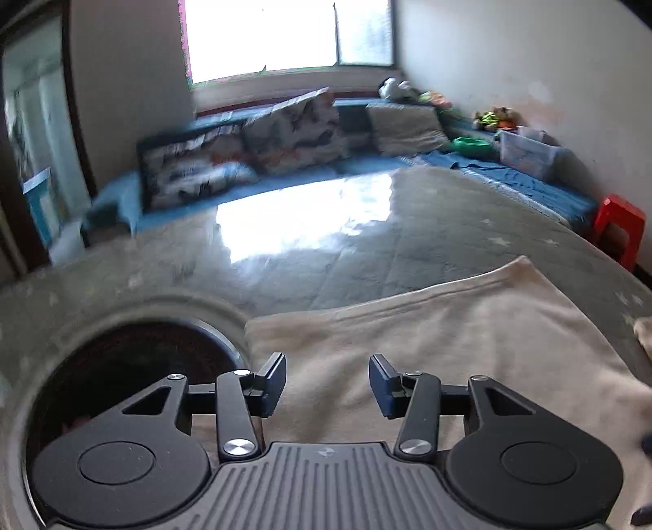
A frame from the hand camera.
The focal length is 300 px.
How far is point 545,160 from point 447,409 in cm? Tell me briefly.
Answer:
Roughly 202 cm.
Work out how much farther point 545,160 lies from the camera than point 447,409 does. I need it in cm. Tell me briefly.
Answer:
Around 129 cm deeper.
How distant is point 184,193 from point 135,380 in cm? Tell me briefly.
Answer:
About 140 cm, straight-line.
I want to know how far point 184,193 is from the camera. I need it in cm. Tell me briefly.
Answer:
About 136 cm.
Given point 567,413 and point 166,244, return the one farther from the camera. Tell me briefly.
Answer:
It's point 166,244.
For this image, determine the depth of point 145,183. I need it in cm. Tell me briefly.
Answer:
Somewhere near 144 cm.
